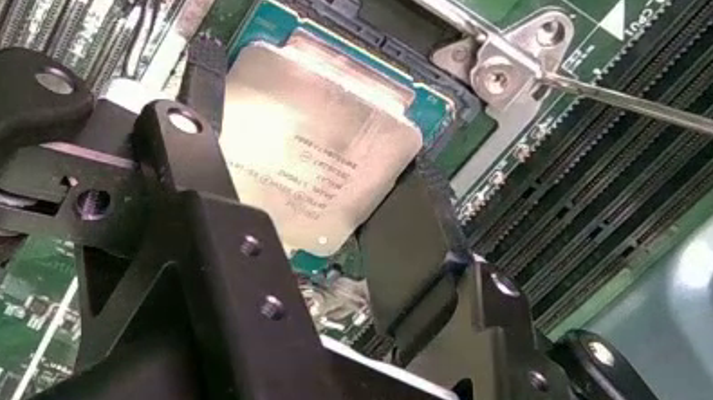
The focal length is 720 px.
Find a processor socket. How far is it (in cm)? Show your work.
Position in the image: (320, 137)
Edges: (228, 78), (384, 195)
Size in the image = √((384 − 228)² + (195 − 78)²) = 195 px
True size ≈ 4.2 cm
Distance = focal length × true size ÷ size in the image = 720 × 4.2 ÷ 195 = 15.5 cm
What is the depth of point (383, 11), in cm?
14.3
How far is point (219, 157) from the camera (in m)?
0.11
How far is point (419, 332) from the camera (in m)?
0.12
